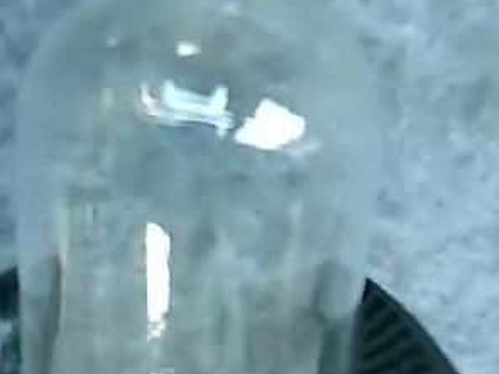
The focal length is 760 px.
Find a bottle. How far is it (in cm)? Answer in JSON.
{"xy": [197, 154], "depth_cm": 10.3}
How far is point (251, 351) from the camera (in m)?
0.114
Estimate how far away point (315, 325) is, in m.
0.113
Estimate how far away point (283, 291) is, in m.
0.111
